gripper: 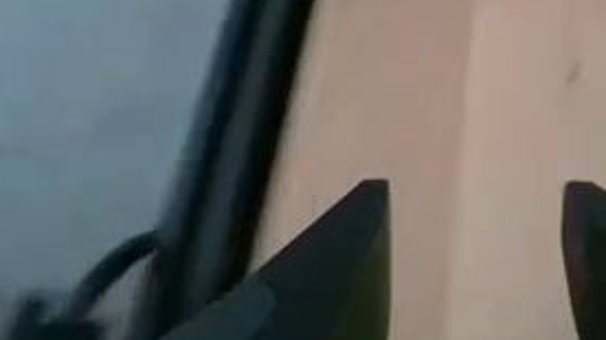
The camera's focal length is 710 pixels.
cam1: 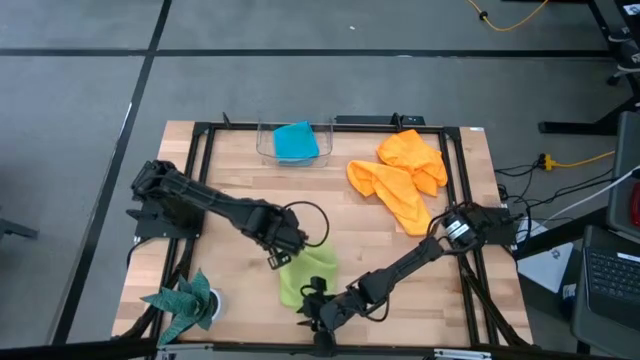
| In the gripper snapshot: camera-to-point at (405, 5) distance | 20.2 centimetres |
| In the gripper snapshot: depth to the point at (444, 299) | 15.9 centimetres |
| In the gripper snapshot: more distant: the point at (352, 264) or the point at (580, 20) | the point at (580, 20) |
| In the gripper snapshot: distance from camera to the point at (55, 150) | 133.1 centimetres |
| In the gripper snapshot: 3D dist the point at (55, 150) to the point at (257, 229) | 121.8 centimetres |
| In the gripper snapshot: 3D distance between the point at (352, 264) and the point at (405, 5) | 13.7 centimetres |
